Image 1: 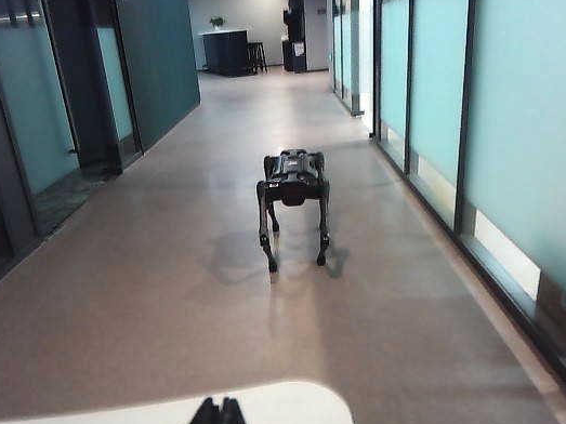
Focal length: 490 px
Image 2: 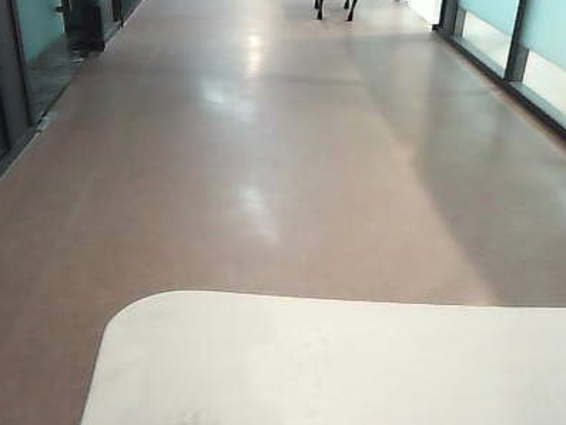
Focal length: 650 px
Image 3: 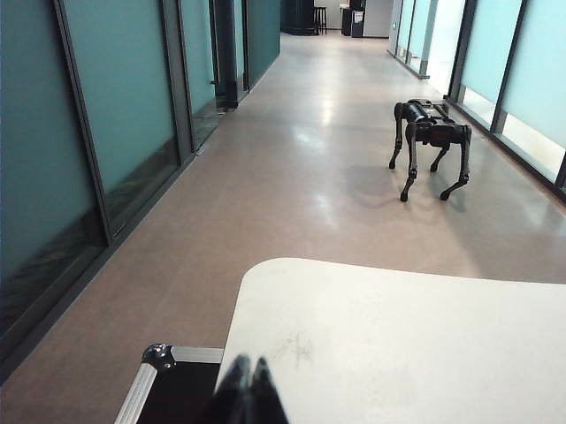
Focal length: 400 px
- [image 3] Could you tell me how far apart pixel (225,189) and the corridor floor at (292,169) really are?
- approx. 43 centimeters
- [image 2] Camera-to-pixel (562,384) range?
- approx. 37 centimeters
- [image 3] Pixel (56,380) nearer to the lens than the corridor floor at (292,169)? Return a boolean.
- true
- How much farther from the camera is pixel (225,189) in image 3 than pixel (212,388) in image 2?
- 172 centimeters
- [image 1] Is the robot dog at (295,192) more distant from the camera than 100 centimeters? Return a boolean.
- true
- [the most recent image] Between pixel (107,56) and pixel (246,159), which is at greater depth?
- pixel (246,159)
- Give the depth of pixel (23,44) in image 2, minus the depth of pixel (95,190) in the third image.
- 75 centimeters
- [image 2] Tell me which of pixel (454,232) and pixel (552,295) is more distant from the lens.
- pixel (454,232)
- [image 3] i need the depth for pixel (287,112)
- approx. 320 centimeters
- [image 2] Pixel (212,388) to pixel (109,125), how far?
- approx. 220 centimeters
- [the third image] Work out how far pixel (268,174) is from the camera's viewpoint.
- approx. 223 centimeters
